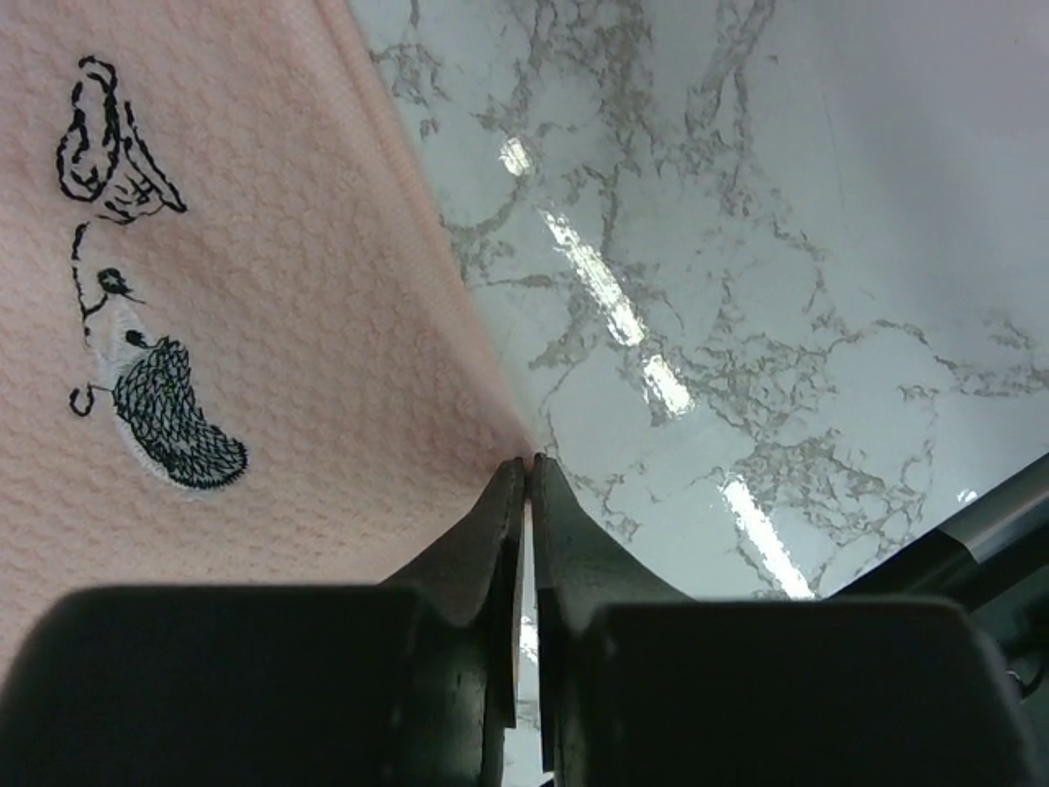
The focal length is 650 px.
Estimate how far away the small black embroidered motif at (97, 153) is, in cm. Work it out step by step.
Physical size: about 1.7 cm
Edges: (59, 174), (139, 132)
Size in the image = sqrt((139 - 59)^2 + (174 - 132)^2) = 90 px
Distance from the camera = focal length * physical size / size in the image = 650 * 1.7 / 90 = 12.3 cm
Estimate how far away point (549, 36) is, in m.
0.128
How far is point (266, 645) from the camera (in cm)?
3.2
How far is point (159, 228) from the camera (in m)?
0.127
